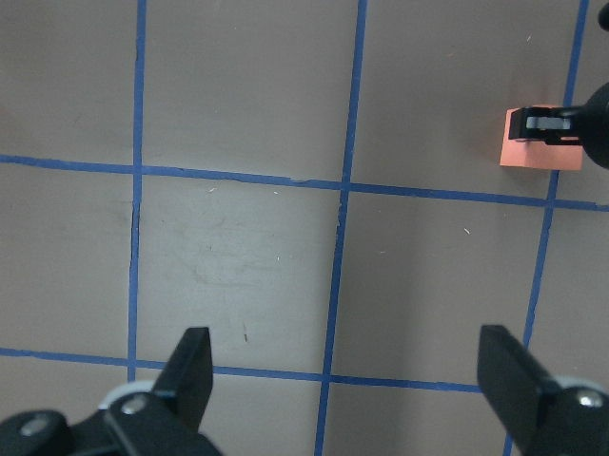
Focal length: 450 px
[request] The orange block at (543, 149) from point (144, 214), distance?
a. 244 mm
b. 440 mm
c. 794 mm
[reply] b.
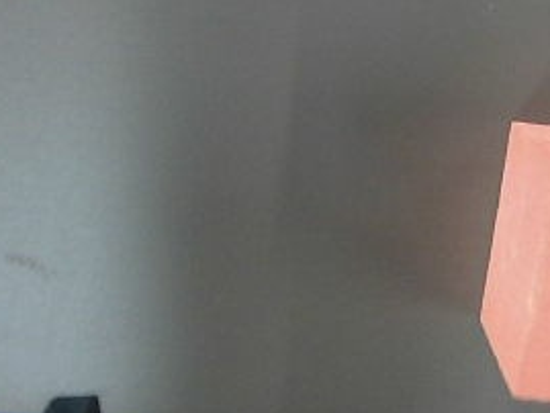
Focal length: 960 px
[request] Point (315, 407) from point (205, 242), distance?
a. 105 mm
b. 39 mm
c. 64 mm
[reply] c.
